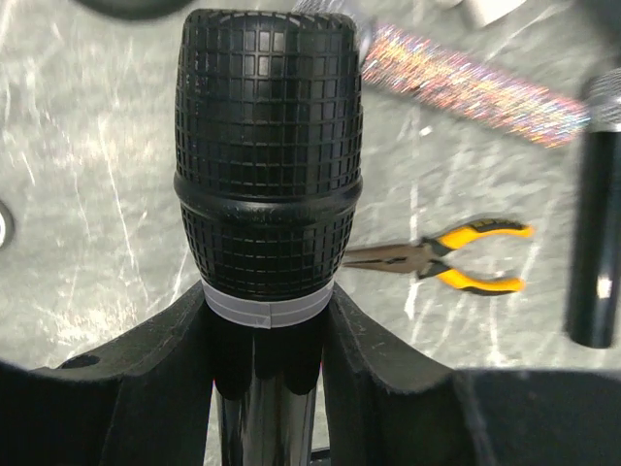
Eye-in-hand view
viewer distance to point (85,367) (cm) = 6.9
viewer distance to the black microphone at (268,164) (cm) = 8.5
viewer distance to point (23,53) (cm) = 24.3
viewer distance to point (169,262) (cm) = 28.7
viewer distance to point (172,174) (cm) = 27.8
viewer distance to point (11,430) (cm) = 3.8
